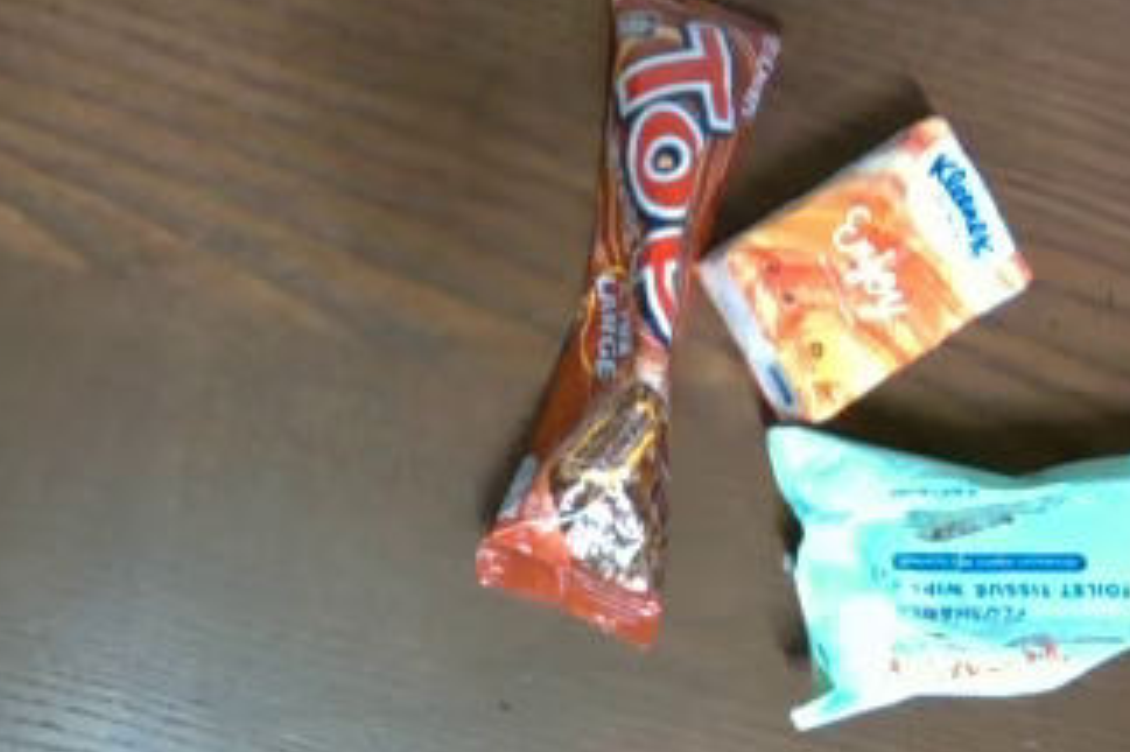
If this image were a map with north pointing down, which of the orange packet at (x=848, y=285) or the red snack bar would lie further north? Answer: The red snack bar.
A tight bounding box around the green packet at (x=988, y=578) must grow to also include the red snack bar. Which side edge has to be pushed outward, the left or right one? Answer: Left.
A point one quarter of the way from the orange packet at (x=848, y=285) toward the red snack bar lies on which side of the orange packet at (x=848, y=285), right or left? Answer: Left.
